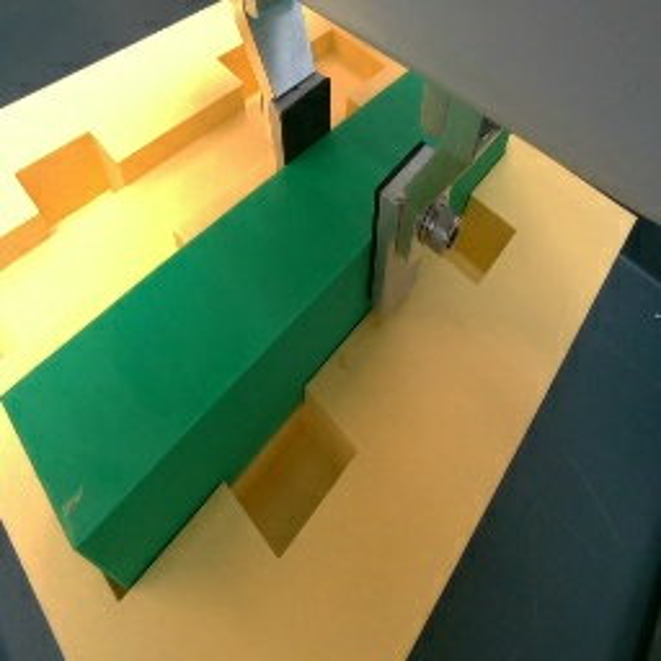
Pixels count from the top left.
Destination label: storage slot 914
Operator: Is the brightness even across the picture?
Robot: No, the upper left is much brighter
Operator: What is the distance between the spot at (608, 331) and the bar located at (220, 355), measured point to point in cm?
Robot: 21 centimeters
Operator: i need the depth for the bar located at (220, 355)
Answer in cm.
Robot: 10 centimeters
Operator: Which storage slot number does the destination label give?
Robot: The label gives storage slot 914.
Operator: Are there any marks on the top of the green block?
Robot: Yes, there is a small pale scuff near its lower-left end.
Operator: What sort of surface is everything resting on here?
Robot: A dark, smooth surface
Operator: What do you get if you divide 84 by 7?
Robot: 12
